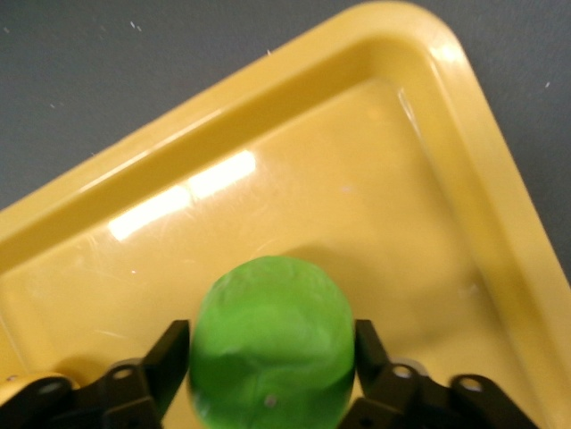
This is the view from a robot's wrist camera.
Point to the tray, then give the depth in metres. Don't guess: give "none" if it isn't shown.
Answer:
464,135, 0.146 meters
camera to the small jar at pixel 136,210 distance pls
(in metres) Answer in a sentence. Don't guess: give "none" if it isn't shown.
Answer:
none
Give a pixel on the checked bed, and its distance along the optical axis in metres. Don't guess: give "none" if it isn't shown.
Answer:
none
